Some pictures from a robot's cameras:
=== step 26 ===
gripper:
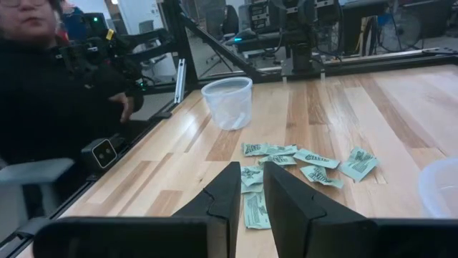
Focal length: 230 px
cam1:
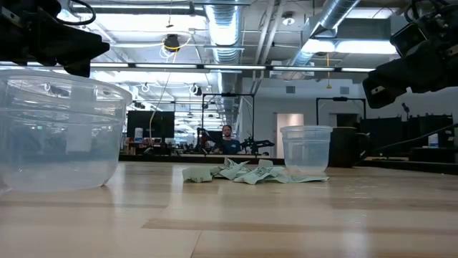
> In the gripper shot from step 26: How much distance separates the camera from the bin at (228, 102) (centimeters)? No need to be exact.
Estimated at 45 cm.
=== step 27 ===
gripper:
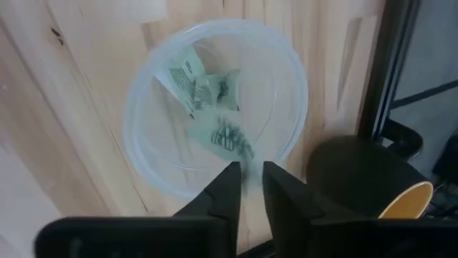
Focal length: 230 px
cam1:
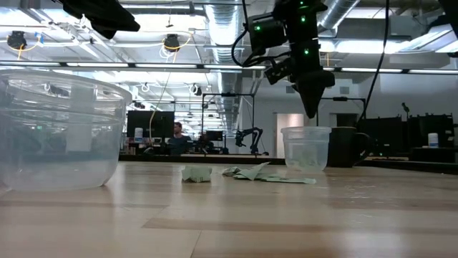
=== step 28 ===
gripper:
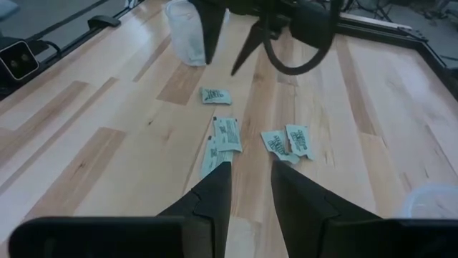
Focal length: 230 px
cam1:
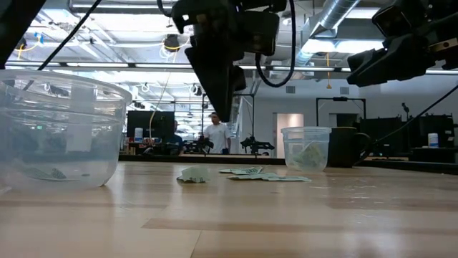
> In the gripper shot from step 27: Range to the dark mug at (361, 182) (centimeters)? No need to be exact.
The camera is 23 cm from the dark mug at (361, 182).
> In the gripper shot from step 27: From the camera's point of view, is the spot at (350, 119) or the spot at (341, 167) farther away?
the spot at (350, 119)
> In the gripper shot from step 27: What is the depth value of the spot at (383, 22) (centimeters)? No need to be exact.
About 25 cm.
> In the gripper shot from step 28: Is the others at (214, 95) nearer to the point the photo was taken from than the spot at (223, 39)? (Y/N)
Y
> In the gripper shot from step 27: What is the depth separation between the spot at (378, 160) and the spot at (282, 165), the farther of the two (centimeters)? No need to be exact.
The spot at (282, 165) is farther by 4 cm.
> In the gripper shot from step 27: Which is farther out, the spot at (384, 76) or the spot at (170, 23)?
It's the spot at (384, 76).
